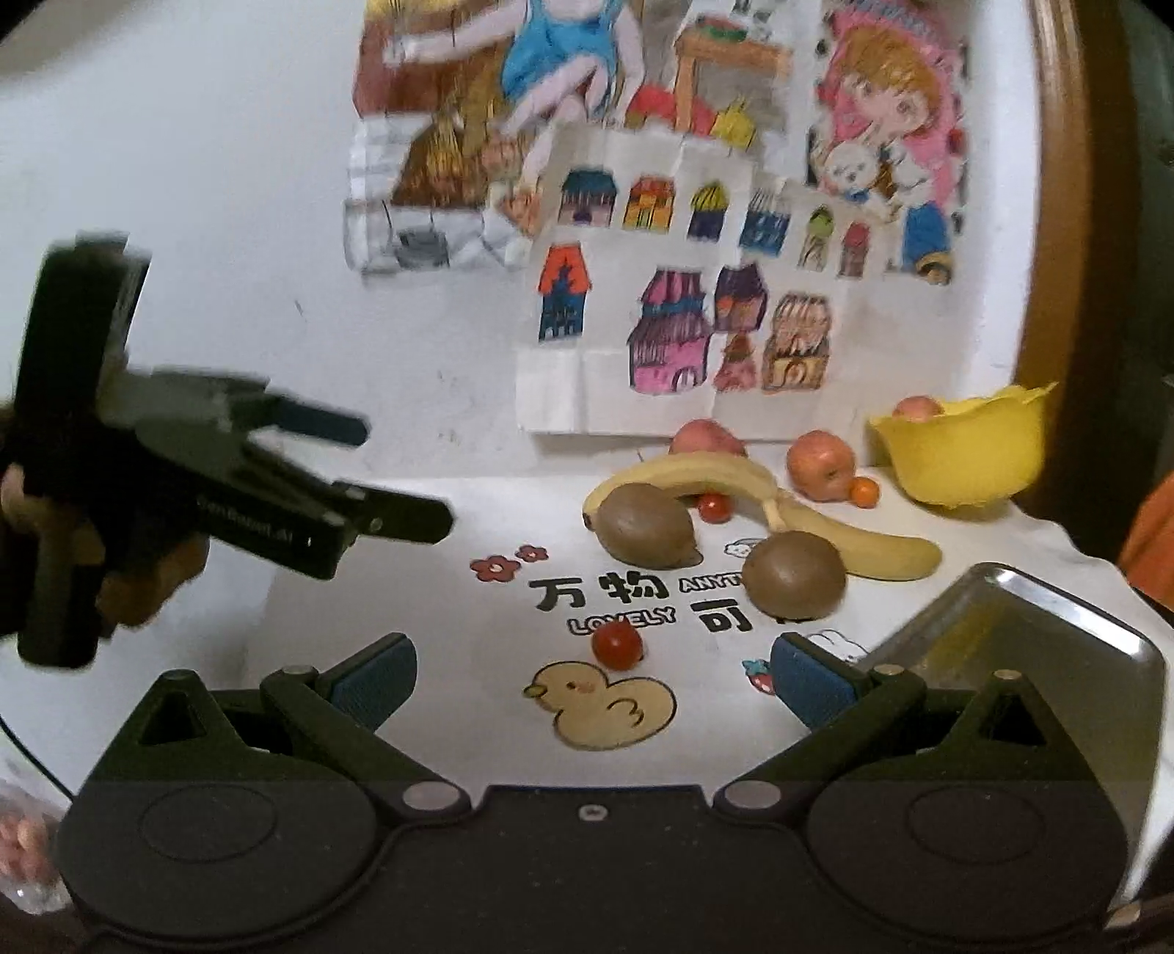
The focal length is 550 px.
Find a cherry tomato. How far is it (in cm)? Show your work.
Location: (617, 643)
Edge pixels: (592, 652), (642, 639)
Apparent size = √((642 − 592)² + (652 − 639)²) = 52 px
True size ≈ 2.6 cm
Distance from the camera = focal length × true size / apparent size = 550 × 2.6 / 52 = 27.5 cm
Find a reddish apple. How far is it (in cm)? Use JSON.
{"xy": [821, 465], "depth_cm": 46.3}
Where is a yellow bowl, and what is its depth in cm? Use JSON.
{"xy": [980, 452], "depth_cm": 40.7}
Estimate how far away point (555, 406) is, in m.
0.45
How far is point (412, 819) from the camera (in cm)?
5.1
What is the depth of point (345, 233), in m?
0.34
